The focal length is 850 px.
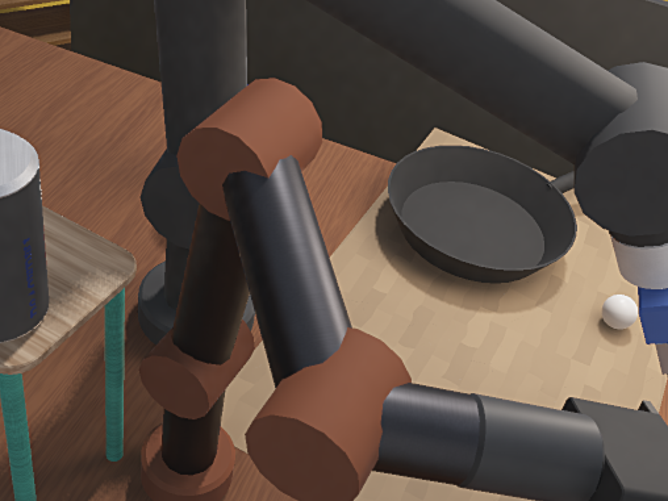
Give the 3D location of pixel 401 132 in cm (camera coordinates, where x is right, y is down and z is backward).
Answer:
(12.0, -21.0, -150.4)

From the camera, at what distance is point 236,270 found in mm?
546

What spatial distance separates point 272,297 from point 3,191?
0.155 meters

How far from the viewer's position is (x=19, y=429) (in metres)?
0.565

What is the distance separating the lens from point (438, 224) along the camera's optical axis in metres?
1.069

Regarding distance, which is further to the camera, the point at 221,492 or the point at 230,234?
the point at 221,492

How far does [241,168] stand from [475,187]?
2.342ft

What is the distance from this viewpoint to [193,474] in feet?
2.337

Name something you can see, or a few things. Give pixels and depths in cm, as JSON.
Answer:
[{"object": "pan", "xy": [481, 212], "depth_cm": 110.3}, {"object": "ball", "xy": [620, 312], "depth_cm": 96.2}]

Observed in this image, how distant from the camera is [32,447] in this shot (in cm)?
74.4

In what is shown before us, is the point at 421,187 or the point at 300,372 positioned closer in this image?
the point at 300,372

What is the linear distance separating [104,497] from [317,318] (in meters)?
0.391

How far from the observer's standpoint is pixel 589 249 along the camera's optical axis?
1.091 meters

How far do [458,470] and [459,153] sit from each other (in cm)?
76.2

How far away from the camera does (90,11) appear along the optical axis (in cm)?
156.7

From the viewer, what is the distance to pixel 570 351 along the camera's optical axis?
0.948 metres

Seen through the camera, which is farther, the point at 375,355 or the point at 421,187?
the point at 421,187

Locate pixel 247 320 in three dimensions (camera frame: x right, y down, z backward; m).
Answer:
(-0.087, 0.071, -0.857)
